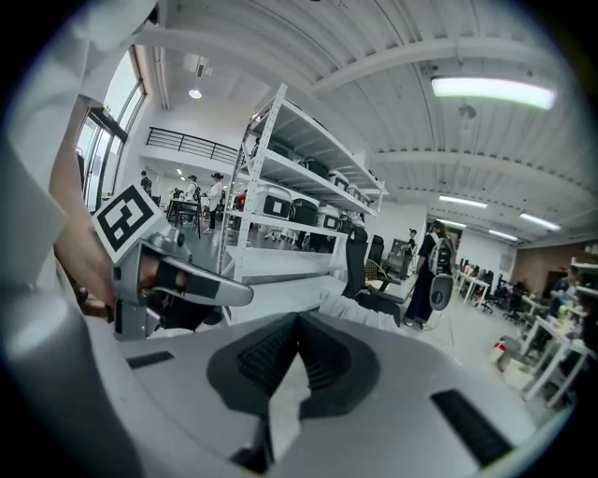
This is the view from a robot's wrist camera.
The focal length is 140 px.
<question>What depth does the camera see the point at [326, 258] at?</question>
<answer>192.6cm</answer>
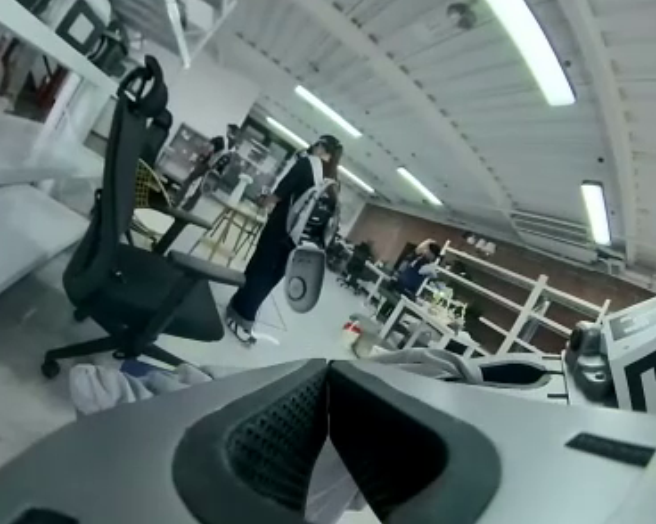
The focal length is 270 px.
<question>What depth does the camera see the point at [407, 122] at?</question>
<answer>337.9cm</answer>
